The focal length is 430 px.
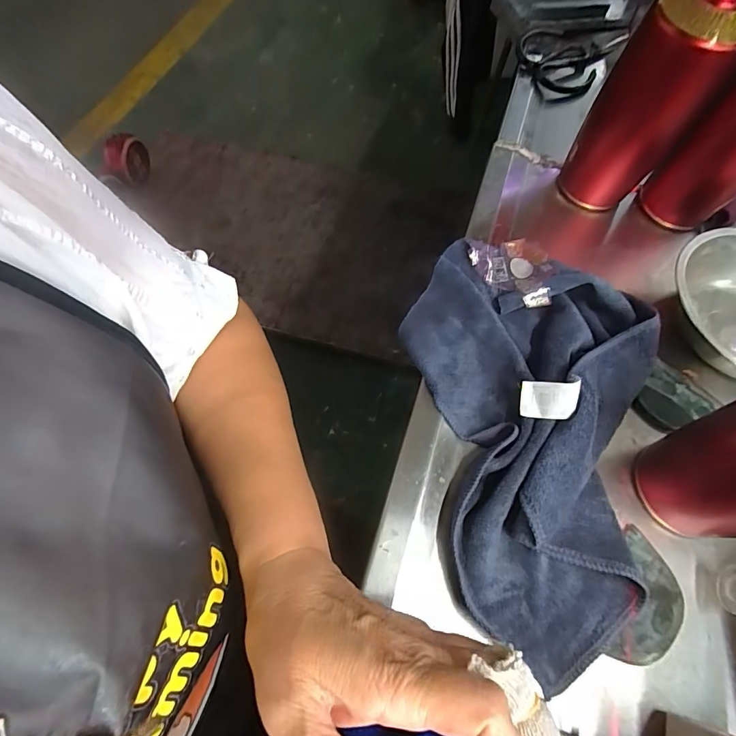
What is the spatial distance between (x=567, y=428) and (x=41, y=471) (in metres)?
0.305

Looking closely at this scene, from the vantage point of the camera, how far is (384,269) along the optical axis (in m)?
1.168

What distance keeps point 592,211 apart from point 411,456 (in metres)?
0.343

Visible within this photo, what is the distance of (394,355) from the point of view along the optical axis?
3.434 ft

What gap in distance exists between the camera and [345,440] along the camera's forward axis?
1.046 m

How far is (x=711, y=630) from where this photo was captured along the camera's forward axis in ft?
0.982

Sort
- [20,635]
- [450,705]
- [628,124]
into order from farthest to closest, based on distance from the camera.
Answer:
[628,124]
[450,705]
[20,635]

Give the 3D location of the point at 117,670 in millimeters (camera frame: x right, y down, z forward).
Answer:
(-86, 104, 148)

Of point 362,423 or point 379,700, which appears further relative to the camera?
point 362,423

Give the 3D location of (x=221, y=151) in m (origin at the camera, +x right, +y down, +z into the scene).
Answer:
(-0.442, -0.652, 1.295)

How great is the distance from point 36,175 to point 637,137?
46.6 centimetres

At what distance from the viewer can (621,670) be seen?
0.290m

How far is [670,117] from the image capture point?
370 millimetres

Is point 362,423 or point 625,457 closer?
point 625,457

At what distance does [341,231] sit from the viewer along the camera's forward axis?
3.928 ft

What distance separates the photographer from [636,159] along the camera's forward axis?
410 millimetres

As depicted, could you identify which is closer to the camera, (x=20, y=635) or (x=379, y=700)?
(x=20, y=635)

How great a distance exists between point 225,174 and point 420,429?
125.6cm

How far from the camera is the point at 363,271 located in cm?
116.5

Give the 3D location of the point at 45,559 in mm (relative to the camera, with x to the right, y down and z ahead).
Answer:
(-109, 65, 146)

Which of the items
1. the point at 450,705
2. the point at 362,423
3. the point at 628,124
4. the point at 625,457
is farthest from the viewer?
the point at 362,423

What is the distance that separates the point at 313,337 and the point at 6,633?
0.939 m

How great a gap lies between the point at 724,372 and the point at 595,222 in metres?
0.196
